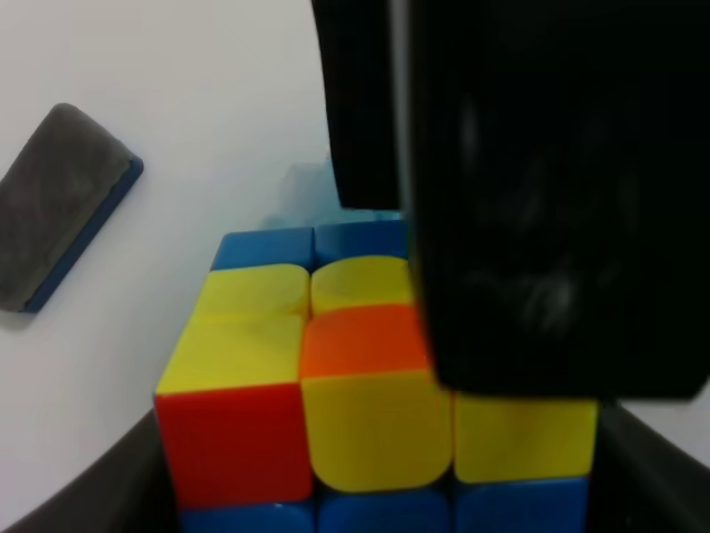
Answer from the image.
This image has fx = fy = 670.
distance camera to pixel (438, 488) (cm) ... 8.5
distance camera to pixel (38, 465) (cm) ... 36.6
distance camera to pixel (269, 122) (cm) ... 37.1
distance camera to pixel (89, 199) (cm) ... 36.3
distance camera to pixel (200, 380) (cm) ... 8.0
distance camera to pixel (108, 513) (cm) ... 7.0
